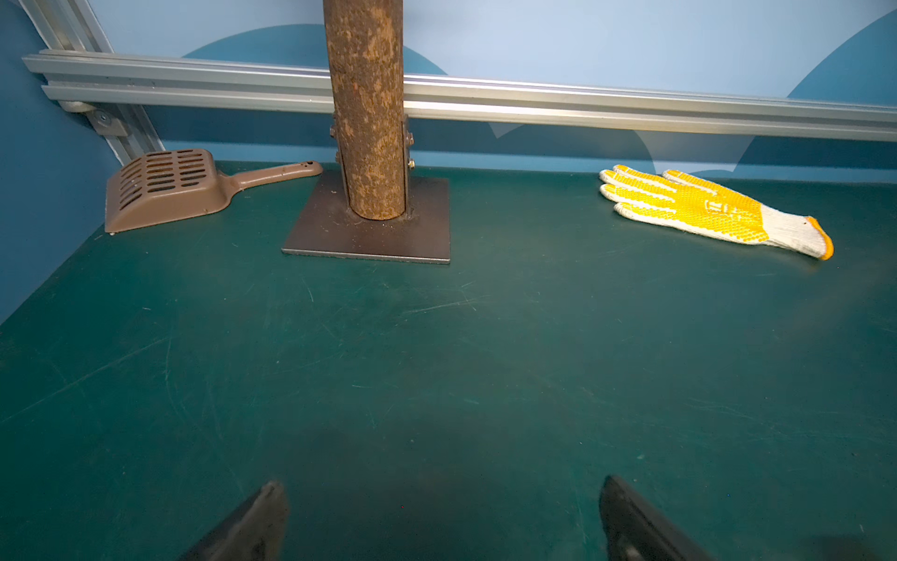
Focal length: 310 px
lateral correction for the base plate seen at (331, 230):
10 cm to the left
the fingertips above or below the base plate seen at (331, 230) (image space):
below
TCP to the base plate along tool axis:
21 cm
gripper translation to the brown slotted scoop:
24 cm to the left; 4 cm up; 23 cm forward
